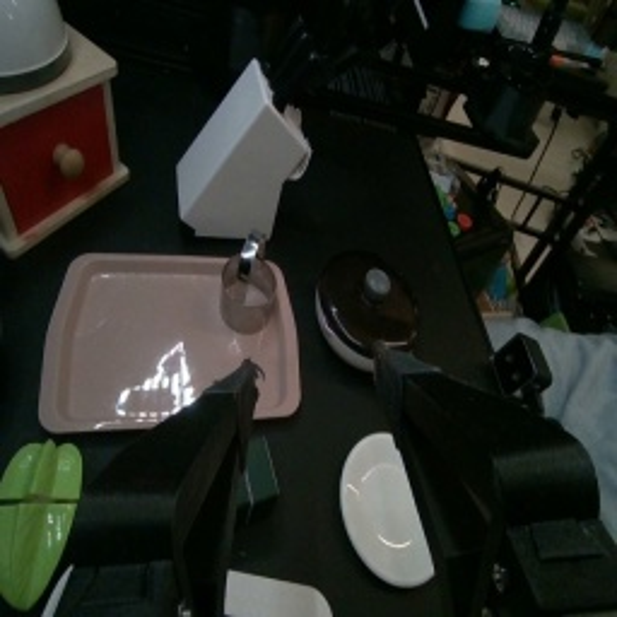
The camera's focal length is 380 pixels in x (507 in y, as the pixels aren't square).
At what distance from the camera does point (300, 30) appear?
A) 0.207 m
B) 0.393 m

B) 0.393 m

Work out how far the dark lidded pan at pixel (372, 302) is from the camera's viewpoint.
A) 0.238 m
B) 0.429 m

B) 0.429 m

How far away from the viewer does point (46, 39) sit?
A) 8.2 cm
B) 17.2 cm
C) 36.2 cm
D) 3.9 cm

C) 36.2 cm

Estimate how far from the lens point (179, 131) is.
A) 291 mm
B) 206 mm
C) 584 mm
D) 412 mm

C) 584 mm

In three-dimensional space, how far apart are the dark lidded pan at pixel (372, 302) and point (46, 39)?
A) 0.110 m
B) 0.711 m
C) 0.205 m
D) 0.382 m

D) 0.382 m

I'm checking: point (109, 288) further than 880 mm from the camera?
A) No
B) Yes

A) No

